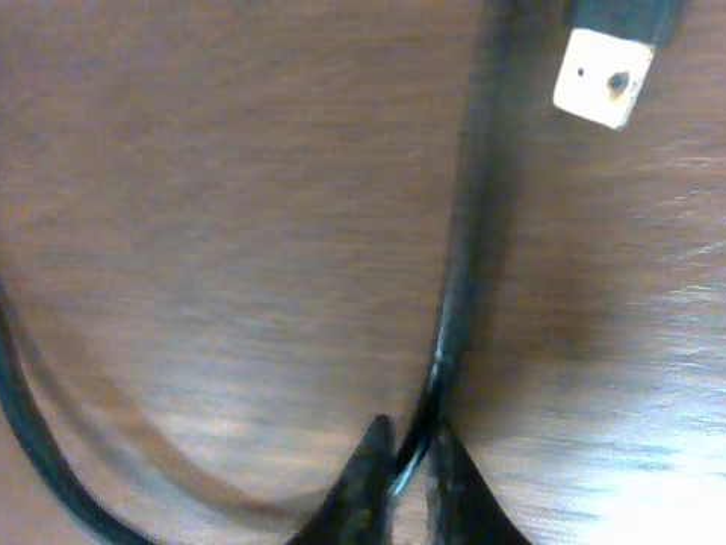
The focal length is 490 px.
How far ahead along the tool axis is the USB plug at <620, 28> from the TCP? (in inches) Close to 0.9 inches.
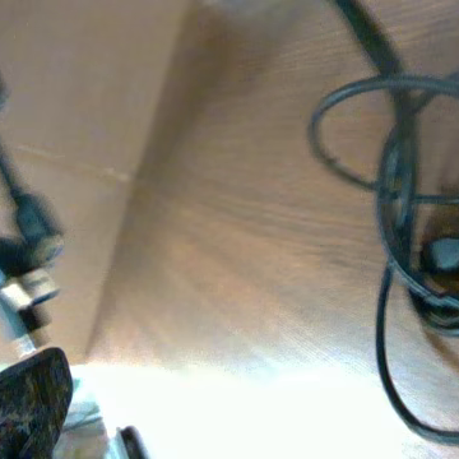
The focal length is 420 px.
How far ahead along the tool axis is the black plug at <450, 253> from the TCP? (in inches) Close to 5.4 inches.
